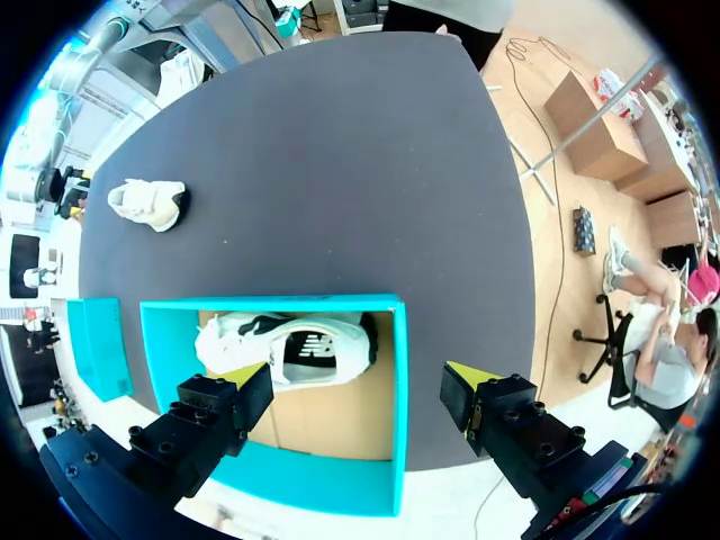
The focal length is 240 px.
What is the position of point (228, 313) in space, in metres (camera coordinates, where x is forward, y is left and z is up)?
(0.356, 0.217, -0.064)

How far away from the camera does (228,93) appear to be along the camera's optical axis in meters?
0.402

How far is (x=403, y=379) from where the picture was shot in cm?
19.6

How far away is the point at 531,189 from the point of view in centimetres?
100.1

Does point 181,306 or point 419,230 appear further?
point 419,230

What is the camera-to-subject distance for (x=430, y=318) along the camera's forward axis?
331 mm

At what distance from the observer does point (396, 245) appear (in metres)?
0.340

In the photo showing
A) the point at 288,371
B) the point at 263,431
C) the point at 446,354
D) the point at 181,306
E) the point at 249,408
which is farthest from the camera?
the point at 263,431

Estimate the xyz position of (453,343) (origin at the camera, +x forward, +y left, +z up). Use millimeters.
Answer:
(325, -143, -102)

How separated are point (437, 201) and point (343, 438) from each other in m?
0.412

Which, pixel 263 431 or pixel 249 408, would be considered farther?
pixel 263 431

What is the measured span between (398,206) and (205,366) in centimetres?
45.8

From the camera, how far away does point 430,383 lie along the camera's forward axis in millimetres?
327

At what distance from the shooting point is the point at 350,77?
1.185ft

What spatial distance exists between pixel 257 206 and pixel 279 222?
5.7 cm

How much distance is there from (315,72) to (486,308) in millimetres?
572

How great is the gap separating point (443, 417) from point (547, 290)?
111.0cm

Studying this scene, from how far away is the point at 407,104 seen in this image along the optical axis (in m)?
0.345

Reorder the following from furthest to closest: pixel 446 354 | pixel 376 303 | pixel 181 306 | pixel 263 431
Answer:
1. pixel 263 431
2. pixel 446 354
3. pixel 181 306
4. pixel 376 303

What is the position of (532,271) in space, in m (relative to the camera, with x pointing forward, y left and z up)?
(0.313, -0.285, 0.006)

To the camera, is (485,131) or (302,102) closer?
(485,131)

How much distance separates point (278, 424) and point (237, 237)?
0.340 meters

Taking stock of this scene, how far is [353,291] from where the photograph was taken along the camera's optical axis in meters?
0.345
